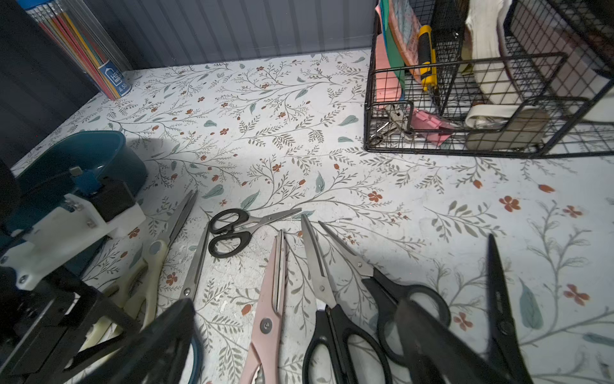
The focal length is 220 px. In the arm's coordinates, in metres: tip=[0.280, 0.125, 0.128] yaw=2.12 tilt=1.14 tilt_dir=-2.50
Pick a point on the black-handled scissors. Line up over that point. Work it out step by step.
Black-handled scissors: pixel (335, 323)
Spot straight below the gripper: (326, 339)
Gap right in the picture ~ 0.010 m
Gap up in the picture ~ 0.012 m
Picture right, in the arm's axes = (cos(yaw), sin(yaw)) = (cos(2.12), sin(2.12)) = (-0.522, 0.853)
Picture up, in the arm's axes = (-sin(yaw), cos(yaw)) = (-0.853, -0.522)
Move = gap right * picture right + gap up * picture up = 0.010 * (-0.522, 0.853) + 0.012 * (-0.853, -0.522) = (-0.015, 0.002) m
Goal = tip + move = (0.280, 0.125) + (-0.015, 0.002) = (0.265, 0.127) m
Distance to move = sqrt((-0.015)**2 + 0.002**2) = 0.015 m
Lined up before the move (within 0.02 m)? 0.015 < 0.02, so yes
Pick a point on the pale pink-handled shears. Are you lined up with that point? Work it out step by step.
Pale pink-handled shears: pixel (265, 326)
Spot straight below the gripper: (326, 339)
Gap right in the picture ~ -0.056 m
Gap up in the picture ~ 0.012 m
Picture right, in the arm's axes = (cos(yaw), sin(yaw)) = (cos(2.12), sin(2.12)) = (-0.522, 0.853)
Picture up, in the arm's axes = (-sin(yaw), cos(yaw)) = (-0.853, -0.522)
Move = gap right * picture right + gap up * picture up = -0.056 * (-0.522, 0.853) + 0.012 * (-0.853, -0.522) = (0.019, -0.054) m
Goal = tip + move = (0.280, 0.125) + (0.019, -0.054) = (0.299, 0.071) m
Distance to move = sqrt(0.019**2 + (-0.054)**2) = 0.057 m
Lined up (within 0.02 m)? 0.057 >= 0.02, so no
